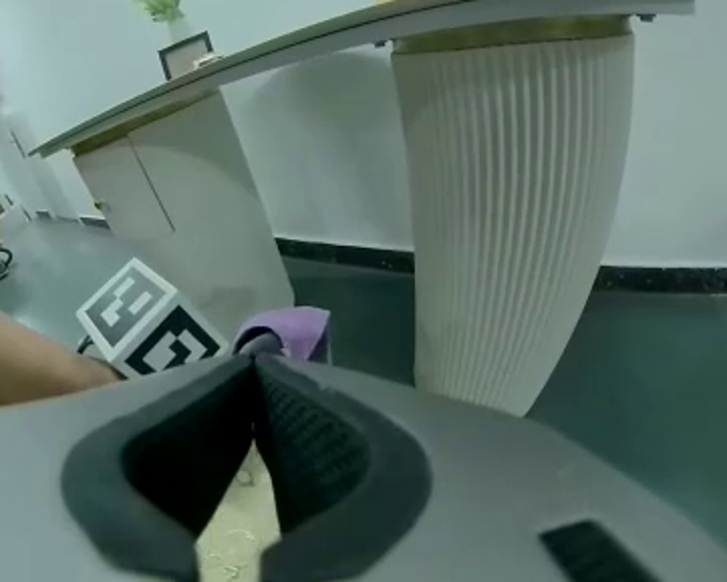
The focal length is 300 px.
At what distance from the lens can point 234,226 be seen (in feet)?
2.133

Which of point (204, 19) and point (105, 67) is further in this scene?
point (105, 67)

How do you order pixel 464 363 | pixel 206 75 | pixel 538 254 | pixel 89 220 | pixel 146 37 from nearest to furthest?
pixel 206 75 < pixel 538 254 < pixel 464 363 < pixel 146 37 < pixel 89 220

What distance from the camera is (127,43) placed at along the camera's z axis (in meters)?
0.651

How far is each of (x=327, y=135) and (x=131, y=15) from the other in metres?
0.866

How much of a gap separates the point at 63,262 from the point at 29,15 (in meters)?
1.686

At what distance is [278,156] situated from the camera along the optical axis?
2.954ft

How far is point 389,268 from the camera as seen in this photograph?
3.614 feet

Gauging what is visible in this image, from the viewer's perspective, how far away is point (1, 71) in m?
0.839

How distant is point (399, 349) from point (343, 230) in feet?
1.409

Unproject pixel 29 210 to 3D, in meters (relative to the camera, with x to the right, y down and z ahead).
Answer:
(-4.159, -0.790, 2.271)

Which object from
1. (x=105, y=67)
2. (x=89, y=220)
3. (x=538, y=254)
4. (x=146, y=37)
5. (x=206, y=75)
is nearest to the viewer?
(x=206, y=75)

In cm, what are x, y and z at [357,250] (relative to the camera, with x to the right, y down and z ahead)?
(-1.8, -13.8, 108.8)

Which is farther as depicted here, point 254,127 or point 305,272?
point 305,272

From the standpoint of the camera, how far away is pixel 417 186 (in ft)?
1.315

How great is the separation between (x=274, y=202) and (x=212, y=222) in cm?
48.7

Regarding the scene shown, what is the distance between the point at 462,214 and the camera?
0.355 m

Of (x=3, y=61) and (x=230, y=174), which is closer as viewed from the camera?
(x=230, y=174)

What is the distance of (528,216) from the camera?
0.320 m

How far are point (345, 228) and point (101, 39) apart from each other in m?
1.288

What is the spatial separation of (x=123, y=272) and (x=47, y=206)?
148.13 inches

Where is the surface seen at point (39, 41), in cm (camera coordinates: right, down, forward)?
(-166.9, -129.7, 64.9)

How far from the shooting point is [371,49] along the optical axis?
61.5cm
